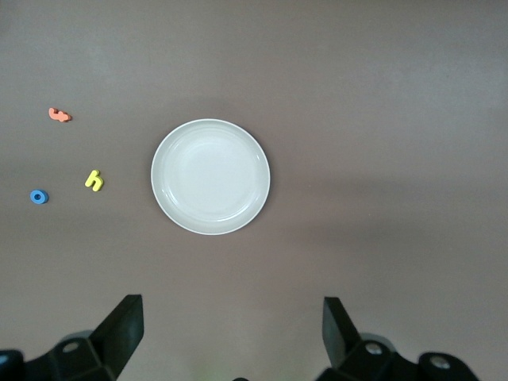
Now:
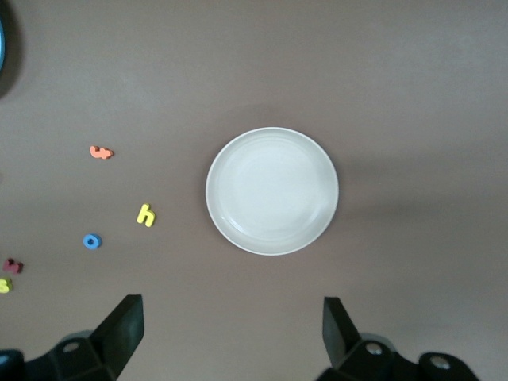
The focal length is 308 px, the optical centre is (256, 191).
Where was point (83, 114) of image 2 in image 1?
[47, 77]
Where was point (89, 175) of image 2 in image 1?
[45, 134]
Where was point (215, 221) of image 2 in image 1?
[157, 195]
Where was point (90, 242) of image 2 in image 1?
[37, 197]
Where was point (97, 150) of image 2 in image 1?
[55, 112]
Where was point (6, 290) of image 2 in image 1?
out of view
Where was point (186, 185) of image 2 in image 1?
[136, 159]
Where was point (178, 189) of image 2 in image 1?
[128, 161]
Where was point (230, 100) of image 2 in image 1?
[186, 89]
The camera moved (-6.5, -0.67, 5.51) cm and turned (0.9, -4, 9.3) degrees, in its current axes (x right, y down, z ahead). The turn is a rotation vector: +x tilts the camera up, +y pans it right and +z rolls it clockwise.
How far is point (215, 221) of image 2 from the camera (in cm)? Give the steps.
Match in image 1: (157, 195)
Lens distortion: small
Without the rotation = (157, 195) rotated by (-0.9, 4, -9.3) degrees = (182, 214)
Shift in x = 182 - 215 = -33 px
Pixels from centre = 182 - 256 = -74 px
Depth = (focal length * move right - pixels from centre * move ahead) / shift = (308 * (-6.5) - (-74) * 5.51) / (-33) = (-2002 - (-407.74)) / (-33) = -1594.26 / (-33) = 48.3 cm
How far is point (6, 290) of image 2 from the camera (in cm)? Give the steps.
Match in image 1: out of view, so can't triangulate
Estimated depth ~ 52.6 cm
